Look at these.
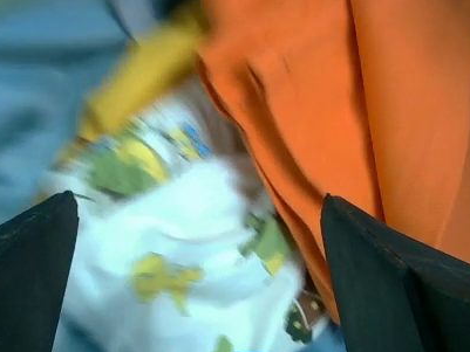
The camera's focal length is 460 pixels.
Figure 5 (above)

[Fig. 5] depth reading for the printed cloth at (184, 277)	25 centimeters
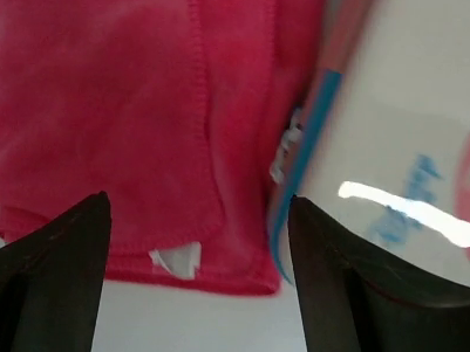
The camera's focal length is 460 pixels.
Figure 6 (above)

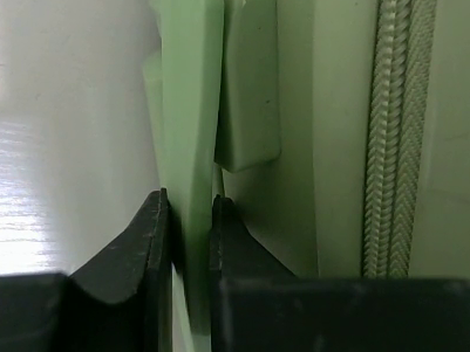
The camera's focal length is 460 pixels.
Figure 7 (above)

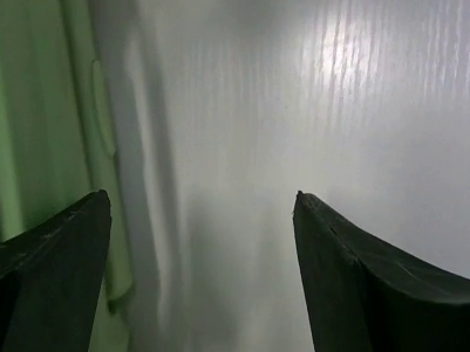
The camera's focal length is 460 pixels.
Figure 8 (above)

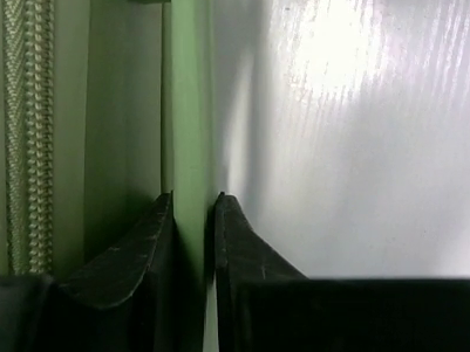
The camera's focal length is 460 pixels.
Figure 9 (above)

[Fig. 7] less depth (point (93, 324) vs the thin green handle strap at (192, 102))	point (93, 324)
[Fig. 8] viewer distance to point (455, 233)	17 centimeters
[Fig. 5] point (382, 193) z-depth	27 centimeters
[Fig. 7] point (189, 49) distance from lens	10 centimeters
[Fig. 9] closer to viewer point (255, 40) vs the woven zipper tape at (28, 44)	the woven zipper tape at (28, 44)
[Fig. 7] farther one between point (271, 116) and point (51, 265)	point (51, 265)
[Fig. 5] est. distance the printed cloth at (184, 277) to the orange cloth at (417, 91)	17 centimeters
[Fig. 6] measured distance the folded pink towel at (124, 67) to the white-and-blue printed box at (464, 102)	15 centimeters
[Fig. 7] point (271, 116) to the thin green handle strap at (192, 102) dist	2 centimeters
